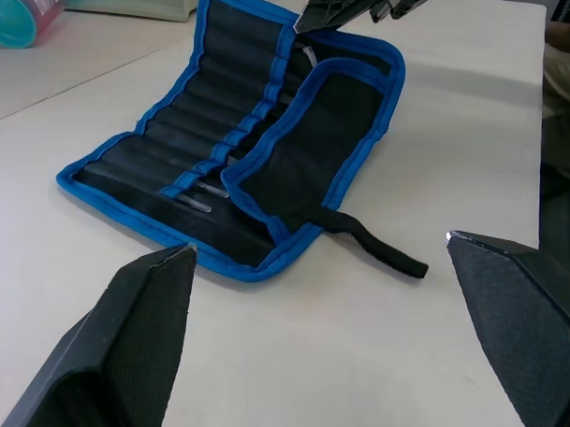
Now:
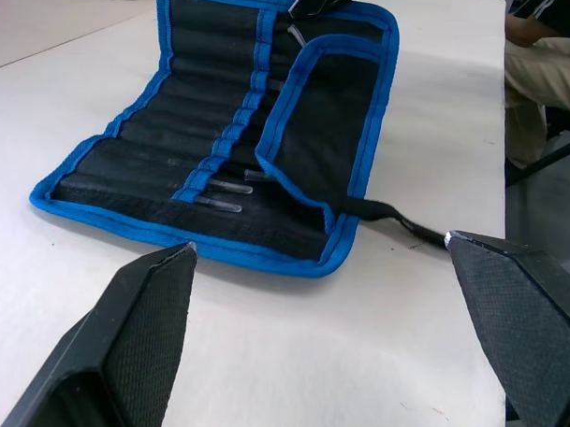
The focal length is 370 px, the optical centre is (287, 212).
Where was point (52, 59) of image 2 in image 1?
[120, 78]
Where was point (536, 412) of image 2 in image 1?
on the gripper
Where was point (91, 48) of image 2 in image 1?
[152, 67]
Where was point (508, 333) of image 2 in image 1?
on the gripper
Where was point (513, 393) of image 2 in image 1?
on the gripper
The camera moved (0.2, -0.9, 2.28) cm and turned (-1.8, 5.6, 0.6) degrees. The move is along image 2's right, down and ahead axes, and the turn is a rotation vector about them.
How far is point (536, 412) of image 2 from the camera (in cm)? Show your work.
Match in image 1: it moves with the camera, so can't triangulate
Depth by eye ≈ 6.7 cm
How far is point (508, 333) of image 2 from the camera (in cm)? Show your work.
Match in image 1: it moves with the camera, so can't triangulate
Depth by eye ≈ 7.5 cm
